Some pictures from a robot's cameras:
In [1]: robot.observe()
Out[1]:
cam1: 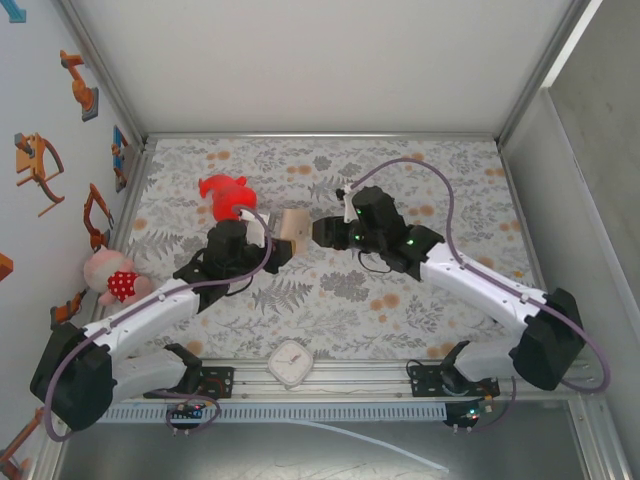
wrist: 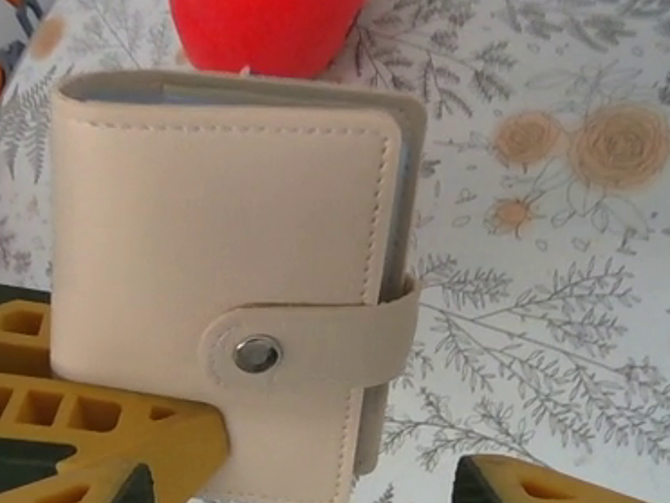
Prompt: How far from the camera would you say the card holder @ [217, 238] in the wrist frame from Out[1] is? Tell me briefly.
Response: 13.9 cm.

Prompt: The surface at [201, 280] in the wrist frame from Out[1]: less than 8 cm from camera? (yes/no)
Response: no

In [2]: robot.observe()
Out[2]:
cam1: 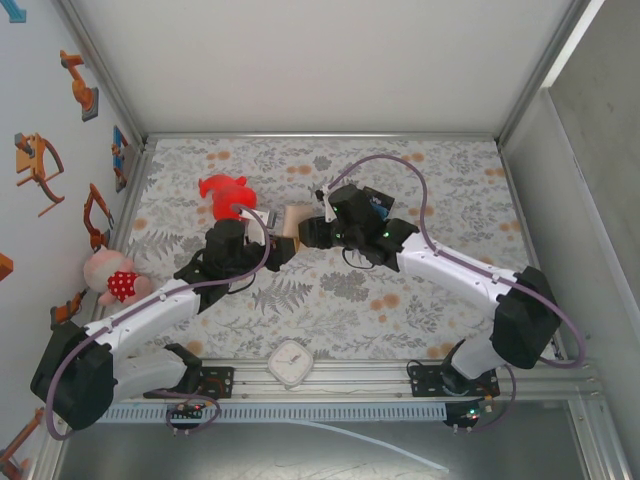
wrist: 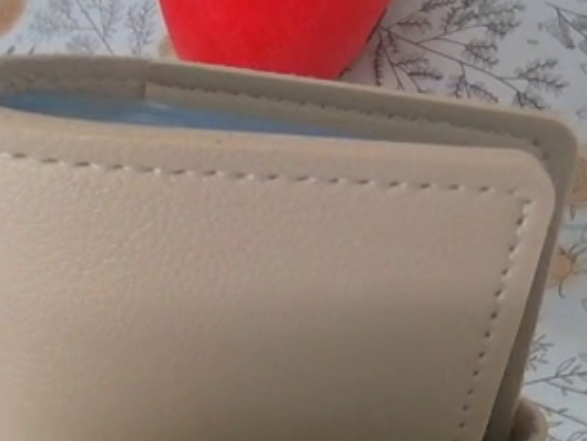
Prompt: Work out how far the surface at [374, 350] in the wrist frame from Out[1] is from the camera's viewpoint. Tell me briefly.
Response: About 15.6 cm from the camera.

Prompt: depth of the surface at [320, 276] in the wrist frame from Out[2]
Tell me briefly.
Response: Depth: 7.6 cm.

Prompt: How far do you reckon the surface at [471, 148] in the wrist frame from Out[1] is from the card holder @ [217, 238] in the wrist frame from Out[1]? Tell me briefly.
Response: About 23.2 cm.

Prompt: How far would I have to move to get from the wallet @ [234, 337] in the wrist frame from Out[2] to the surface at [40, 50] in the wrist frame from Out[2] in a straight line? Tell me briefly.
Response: 47.6 cm or so.

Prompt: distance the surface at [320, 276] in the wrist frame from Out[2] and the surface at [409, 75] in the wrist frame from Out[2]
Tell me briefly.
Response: About 29.2 cm, straight-line.

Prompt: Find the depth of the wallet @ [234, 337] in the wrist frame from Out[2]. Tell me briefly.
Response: Around 8.0 cm.

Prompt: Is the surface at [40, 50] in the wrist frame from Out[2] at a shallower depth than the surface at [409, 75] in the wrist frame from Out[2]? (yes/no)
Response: no

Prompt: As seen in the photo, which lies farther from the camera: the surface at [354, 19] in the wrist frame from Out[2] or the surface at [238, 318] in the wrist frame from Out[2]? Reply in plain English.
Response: The surface at [354, 19] in the wrist frame from Out[2], I'd say.

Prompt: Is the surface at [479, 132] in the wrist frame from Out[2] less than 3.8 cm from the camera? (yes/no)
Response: no

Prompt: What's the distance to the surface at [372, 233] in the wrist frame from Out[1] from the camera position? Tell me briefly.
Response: Maybe 14.0 cm.

